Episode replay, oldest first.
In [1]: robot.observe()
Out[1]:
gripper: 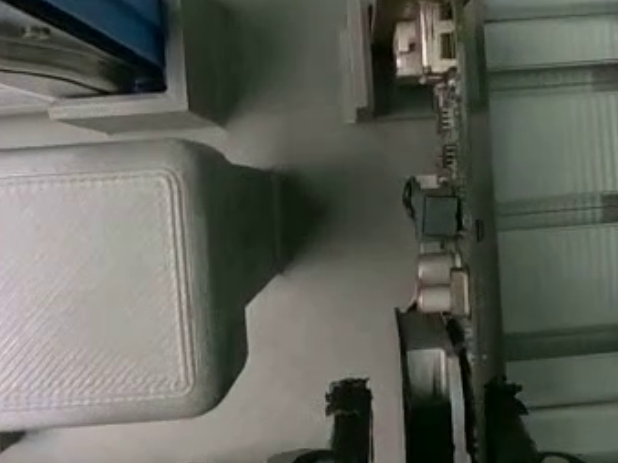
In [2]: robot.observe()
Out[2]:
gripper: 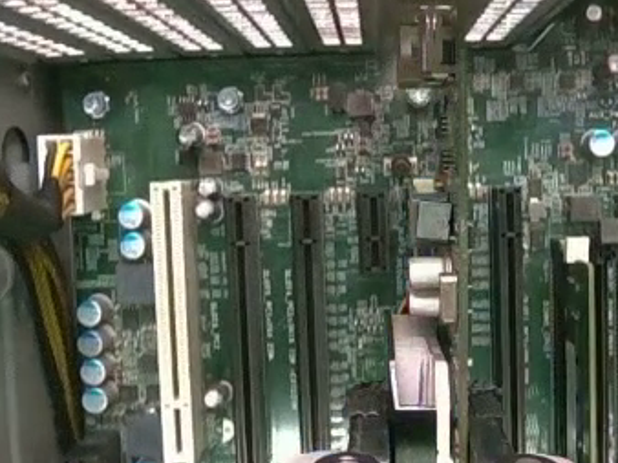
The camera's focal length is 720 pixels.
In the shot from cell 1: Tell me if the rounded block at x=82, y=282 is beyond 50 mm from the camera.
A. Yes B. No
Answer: A
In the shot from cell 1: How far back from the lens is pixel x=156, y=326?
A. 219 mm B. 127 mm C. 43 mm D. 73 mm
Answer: D
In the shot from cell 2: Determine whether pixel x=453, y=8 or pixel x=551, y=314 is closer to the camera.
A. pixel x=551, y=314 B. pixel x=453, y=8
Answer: B
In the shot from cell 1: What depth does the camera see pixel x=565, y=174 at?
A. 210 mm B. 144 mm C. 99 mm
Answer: A
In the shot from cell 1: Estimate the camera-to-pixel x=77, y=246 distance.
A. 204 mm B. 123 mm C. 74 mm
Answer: C
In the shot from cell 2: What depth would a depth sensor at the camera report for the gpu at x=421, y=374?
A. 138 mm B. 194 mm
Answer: A
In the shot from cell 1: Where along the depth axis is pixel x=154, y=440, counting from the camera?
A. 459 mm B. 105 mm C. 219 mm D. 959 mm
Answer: C
